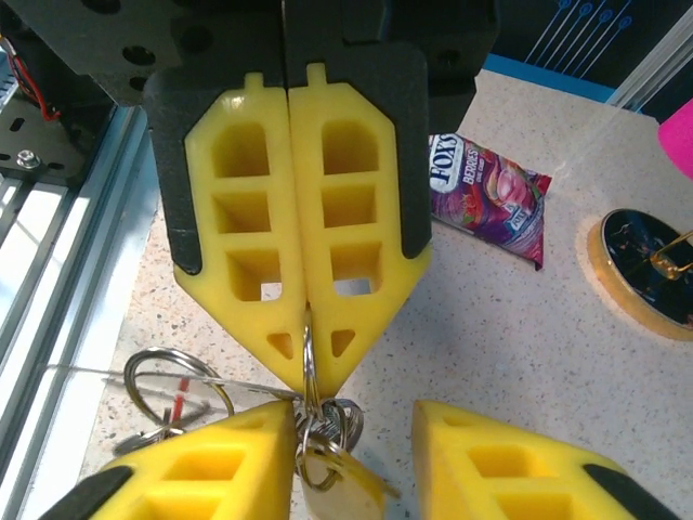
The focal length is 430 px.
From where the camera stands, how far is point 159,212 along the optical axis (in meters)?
0.326

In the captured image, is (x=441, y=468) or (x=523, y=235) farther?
(x=523, y=235)

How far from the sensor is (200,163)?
7.9cm

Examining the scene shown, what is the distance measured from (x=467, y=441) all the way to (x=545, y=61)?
784mm

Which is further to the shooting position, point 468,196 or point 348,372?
point 468,196

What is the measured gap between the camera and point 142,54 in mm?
91

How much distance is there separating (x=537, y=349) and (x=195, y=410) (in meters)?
0.276

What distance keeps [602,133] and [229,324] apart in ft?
2.284

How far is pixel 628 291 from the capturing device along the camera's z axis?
41.0 cm

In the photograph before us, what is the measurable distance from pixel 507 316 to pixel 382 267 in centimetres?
32.0

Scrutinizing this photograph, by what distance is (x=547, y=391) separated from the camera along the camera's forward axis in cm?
34.0

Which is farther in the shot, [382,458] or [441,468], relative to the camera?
[382,458]

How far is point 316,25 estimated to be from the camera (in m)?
0.077

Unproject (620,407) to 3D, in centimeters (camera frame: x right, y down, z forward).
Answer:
(22.9, 12.1, 35.3)

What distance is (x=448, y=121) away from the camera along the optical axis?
0.129 metres

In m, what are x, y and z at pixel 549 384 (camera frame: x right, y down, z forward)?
(0.165, 0.098, 0.346)

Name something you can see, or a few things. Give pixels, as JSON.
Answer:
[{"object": "yellow key", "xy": [338, 501]}]

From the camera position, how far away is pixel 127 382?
252mm
